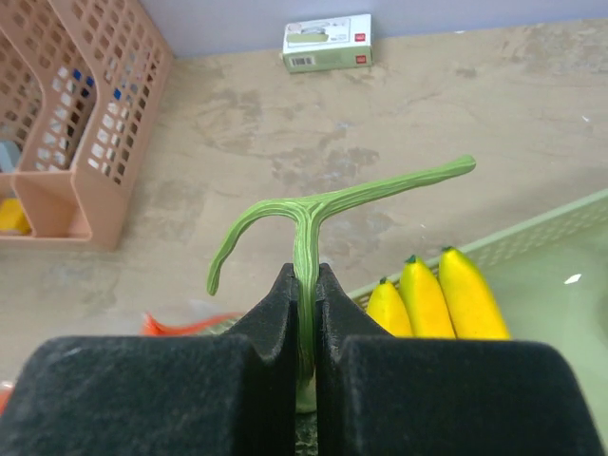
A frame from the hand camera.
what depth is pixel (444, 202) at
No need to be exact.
The depth at pixel (444, 202) is 388 millimetres.

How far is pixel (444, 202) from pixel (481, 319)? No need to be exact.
Pixel (481, 319) lies at a distance from pixel (444, 202) of about 158 millimetres.

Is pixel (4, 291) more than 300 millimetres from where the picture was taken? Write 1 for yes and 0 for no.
1

